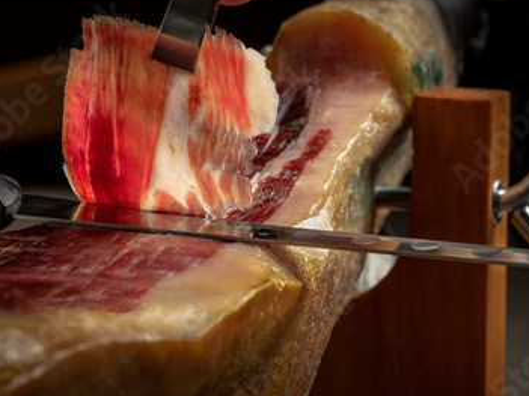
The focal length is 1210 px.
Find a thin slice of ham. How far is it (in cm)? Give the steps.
Pixel: (163, 121)
Opposite edges: (67, 103), (267, 131)
Apparent size = √((267 - 67)² + (131 - 103)²) = 202 px
True size ≈ 6.1 cm
Distance from the camera = focal length · true size / apparent size = 1210 · 6.1 / 202 = 36.5 cm
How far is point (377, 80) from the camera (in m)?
0.49
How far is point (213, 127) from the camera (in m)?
0.37
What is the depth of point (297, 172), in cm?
40.9
